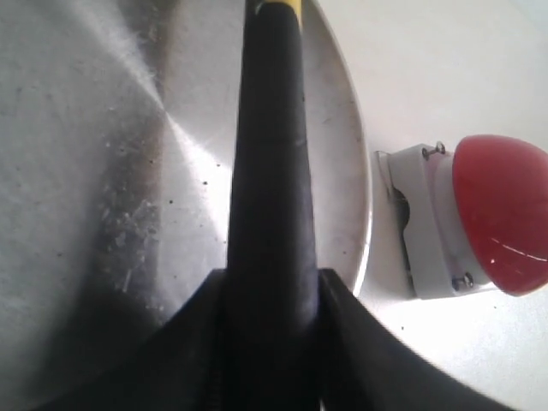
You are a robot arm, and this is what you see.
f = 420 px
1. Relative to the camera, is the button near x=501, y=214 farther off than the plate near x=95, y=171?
Yes.
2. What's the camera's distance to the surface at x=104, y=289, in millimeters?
Approximately 120 millimeters.
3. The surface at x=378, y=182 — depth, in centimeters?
Roughly 23.5 centimeters from the viewpoint.
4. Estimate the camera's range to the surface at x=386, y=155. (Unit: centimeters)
It's roughly 24.9 centimeters from the lens.
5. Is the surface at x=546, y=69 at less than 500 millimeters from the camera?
No.
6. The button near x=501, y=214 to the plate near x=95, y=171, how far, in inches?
Best guess: 7.2 inches.
